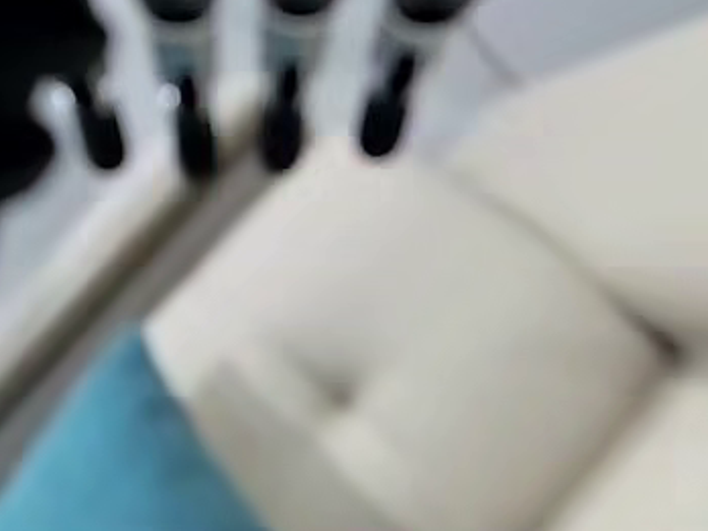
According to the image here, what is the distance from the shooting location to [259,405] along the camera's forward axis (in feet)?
1.832

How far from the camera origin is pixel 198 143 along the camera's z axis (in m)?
0.165

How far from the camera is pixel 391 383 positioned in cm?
56.9

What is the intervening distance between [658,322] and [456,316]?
16.2cm

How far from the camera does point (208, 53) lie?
14.1cm

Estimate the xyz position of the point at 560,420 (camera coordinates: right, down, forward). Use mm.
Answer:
(170, 130, 575)

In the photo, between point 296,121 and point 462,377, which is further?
point 462,377

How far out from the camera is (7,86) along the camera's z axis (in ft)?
0.187

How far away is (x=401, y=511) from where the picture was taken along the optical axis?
53.1cm

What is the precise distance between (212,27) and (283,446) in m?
0.459

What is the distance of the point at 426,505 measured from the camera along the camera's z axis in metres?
0.537

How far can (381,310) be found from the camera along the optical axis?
23.27 inches

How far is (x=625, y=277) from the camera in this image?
57.8cm

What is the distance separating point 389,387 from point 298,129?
43.4 cm

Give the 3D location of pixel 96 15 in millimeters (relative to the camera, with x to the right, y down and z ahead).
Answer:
(-25, -25, 60)

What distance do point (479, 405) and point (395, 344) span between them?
0.276ft

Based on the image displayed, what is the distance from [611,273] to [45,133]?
57.8 centimetres

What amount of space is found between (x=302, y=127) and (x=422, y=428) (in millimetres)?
436

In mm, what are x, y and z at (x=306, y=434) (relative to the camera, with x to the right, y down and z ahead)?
(-42, 145, 550)
